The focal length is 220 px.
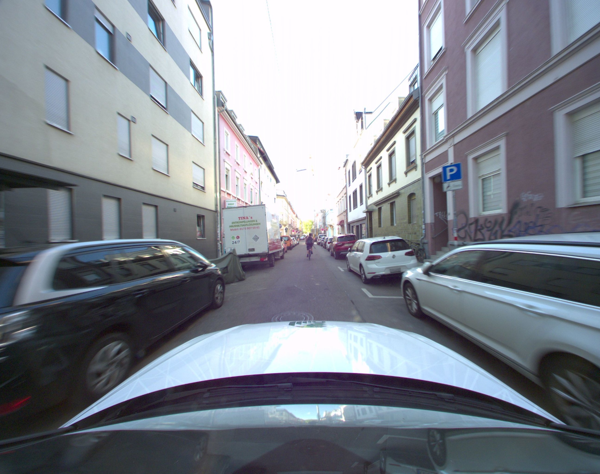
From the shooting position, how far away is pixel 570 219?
479cm

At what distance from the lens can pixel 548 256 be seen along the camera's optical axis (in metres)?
2.00

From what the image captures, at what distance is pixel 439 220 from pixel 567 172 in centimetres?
555

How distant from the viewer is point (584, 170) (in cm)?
477

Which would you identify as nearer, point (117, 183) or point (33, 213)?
point (33, 213)

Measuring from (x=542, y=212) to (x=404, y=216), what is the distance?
782 centimetres

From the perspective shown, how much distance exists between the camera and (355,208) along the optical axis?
2645 centimetres

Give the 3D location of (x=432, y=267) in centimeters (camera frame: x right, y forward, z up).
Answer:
(210, 367, -51)

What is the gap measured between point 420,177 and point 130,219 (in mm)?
12501

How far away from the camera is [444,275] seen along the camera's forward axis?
10.8 ft

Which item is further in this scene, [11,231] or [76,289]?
[11,231]

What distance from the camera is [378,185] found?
1809 cm

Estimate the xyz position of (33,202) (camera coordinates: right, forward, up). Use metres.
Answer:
(-6.15, 5.11, 0.75)

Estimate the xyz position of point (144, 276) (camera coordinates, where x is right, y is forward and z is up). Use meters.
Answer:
(-2.17, 3.04, -0.55)

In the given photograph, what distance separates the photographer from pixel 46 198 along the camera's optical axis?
17.7 ft

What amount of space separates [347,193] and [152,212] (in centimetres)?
2612

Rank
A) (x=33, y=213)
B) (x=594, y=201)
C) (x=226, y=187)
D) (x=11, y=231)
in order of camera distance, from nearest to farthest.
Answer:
(x=594, y=201)
(x=11, y=231)
(x=33, y=213)
(x=226, y=187)

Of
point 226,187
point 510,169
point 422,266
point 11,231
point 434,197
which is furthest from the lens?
point 226,187

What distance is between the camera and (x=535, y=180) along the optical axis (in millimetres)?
5473

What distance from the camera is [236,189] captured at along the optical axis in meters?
20.5

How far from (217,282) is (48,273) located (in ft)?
10.3

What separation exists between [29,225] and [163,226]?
15.5ft
